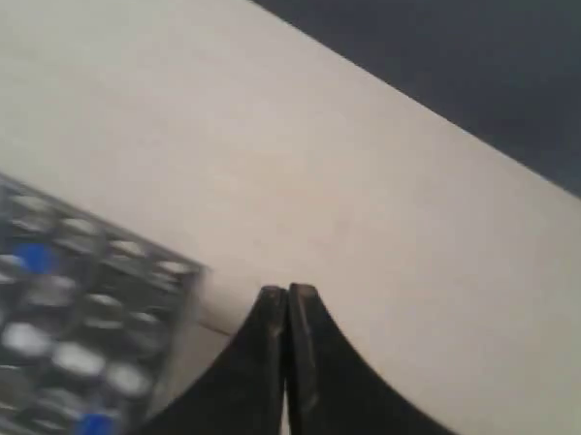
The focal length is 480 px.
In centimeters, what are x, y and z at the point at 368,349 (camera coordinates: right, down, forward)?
(6.4, 10.8, 40.1)

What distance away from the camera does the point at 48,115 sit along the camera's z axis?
34.9 cm

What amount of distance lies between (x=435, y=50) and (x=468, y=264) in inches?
10.71

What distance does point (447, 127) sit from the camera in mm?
527

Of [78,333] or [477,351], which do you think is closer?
[78,333]

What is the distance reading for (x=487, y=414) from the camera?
429mm

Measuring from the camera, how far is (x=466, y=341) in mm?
444

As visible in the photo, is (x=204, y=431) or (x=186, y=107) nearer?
(x=204, y=431)

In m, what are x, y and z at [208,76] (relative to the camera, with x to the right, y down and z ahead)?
(-0.073, -0.125, 0.415)

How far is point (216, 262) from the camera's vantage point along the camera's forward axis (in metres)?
0.369

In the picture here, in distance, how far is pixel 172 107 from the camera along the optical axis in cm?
39.2

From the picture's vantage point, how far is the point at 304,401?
77 mm

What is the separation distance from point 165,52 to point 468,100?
0.412 m

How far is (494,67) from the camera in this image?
0.586 metres

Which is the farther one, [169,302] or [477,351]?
[477,351]

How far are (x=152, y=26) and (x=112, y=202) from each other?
164mm

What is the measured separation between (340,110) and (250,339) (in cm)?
40.4
